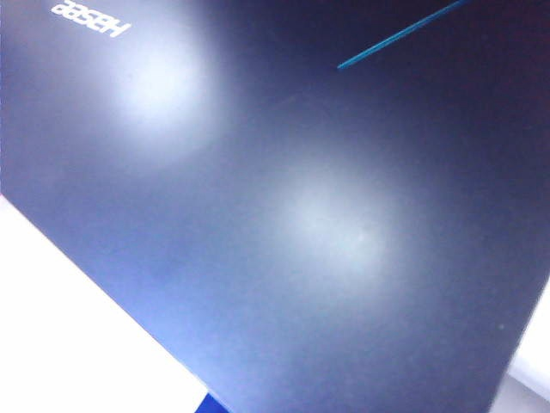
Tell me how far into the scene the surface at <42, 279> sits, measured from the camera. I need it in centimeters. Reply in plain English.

The surface at <42, 279> has a depth from the camera of 22.0 cm.

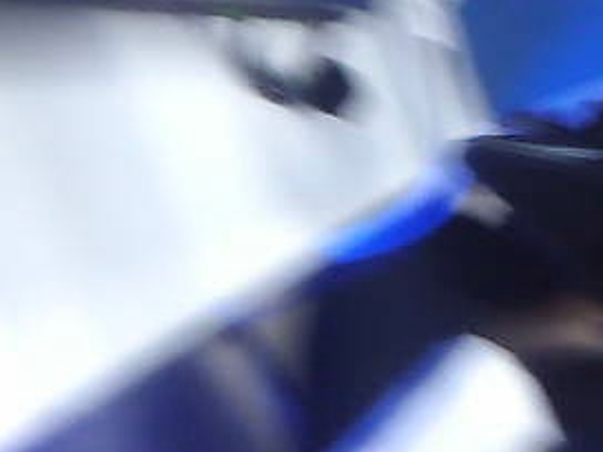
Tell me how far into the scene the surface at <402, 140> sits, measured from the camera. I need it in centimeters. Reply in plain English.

The surface at <402, 140> has a depth from the camera of 56.9 cm.

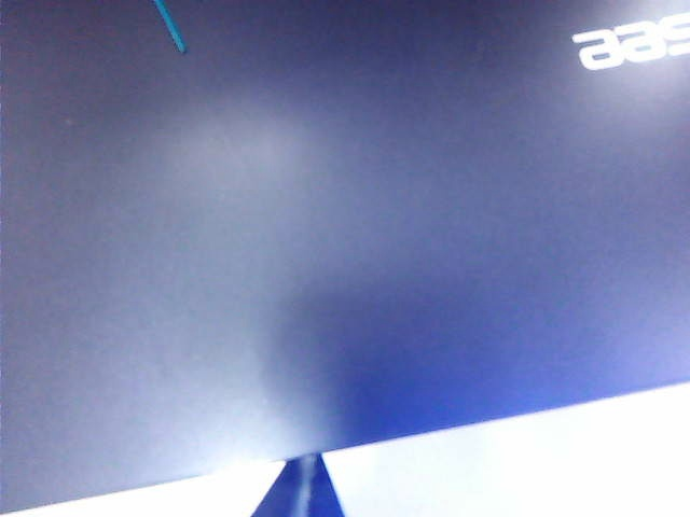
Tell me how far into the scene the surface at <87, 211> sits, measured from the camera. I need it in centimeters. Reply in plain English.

The surface at <87, 211> has a depth from the camera of 11.6 cm.

